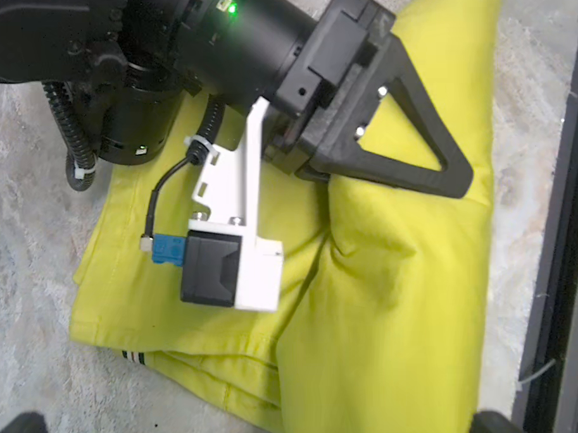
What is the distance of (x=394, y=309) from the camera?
196 mm

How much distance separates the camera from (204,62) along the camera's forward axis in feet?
0.600

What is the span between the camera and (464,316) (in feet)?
0.669

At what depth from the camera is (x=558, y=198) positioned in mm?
254

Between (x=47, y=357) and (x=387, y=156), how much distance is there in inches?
11.29

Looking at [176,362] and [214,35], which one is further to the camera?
[176,362]

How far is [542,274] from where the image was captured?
251mm

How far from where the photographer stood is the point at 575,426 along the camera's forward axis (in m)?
0.235

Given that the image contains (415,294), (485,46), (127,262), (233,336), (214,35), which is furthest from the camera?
(127,262)

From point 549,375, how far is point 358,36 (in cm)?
19.6

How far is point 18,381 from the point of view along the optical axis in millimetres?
320

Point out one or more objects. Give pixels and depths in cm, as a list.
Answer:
- pants (380, 358): 19.6 cm

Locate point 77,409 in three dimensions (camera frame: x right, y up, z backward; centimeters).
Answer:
(-15.3, -12.9, -30.4)

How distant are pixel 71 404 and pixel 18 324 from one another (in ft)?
0.258

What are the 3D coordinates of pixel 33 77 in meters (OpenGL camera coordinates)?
(-0.102, 0.052, -0.159)

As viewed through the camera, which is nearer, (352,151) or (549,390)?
(352,151)

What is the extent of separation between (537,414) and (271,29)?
0.230 meters

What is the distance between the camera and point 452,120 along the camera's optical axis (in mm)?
221
